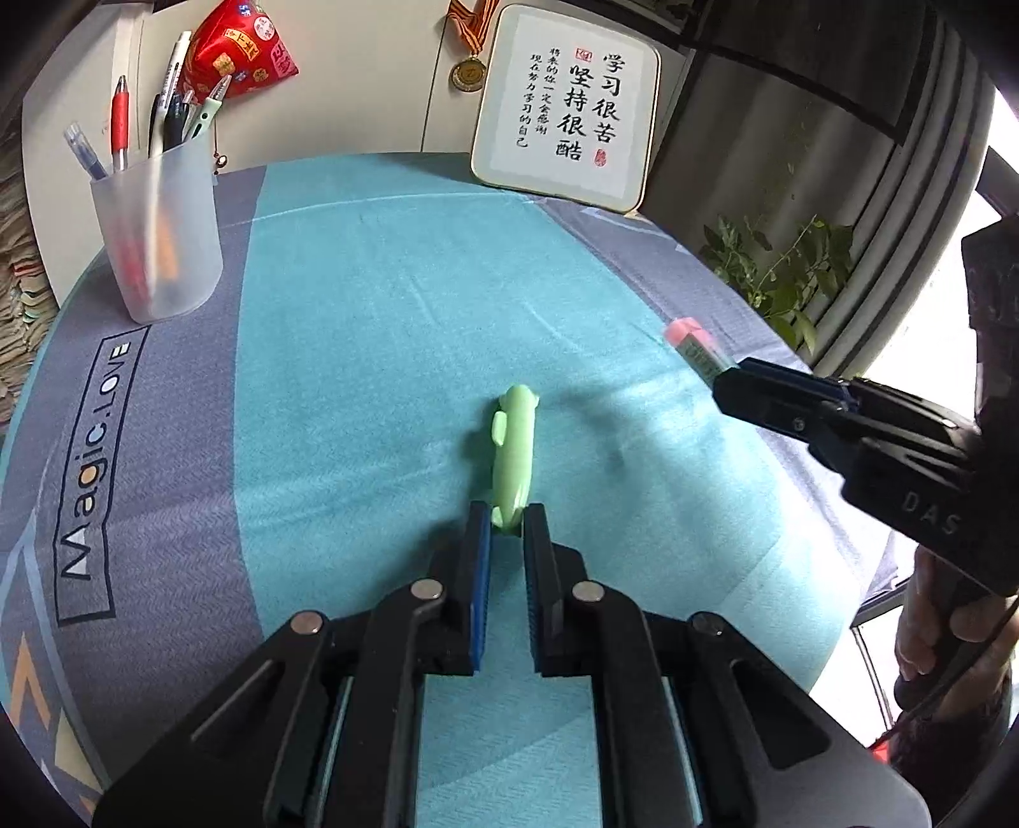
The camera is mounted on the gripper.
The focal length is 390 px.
Operator: How wide is the pale green highlighter pen at <513, 456> from the gripper's point of view, in m? Answer in JSON.
Robot: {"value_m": 0.014}
Operator: Tell me the distance from the viewpoint to the eraser at <693, 344>. [m] Answer in JSON.
Robot: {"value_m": 0.145}
Operator: the depth at the pale green highlighter pen at <513, 456>, in m? Answer in JSON.
Robot: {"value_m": 0.136}
Operator: camera to the teal tablecloth at <381, 286> distance pls
[m] Answer in JSON.
Robot: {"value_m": 0.200}
